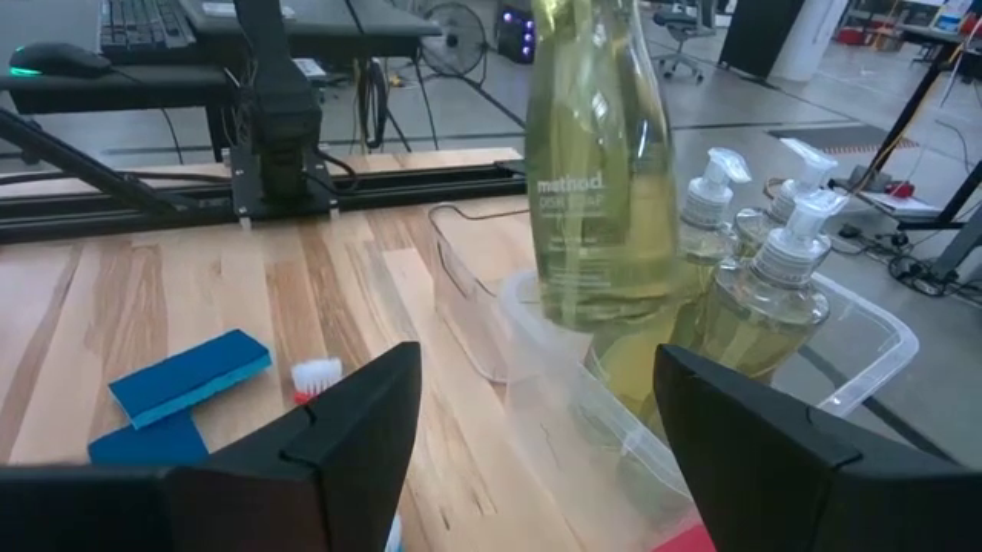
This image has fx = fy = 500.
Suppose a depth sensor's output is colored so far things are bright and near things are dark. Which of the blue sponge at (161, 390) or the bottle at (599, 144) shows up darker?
The bottle

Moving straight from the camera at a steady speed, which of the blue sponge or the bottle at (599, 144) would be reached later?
The blue sponge

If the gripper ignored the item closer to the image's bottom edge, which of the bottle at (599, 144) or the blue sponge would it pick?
The bottle

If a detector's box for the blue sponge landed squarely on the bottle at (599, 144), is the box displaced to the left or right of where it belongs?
Right

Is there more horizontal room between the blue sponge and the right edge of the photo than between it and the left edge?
Yes

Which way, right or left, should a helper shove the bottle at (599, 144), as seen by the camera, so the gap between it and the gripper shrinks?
Left

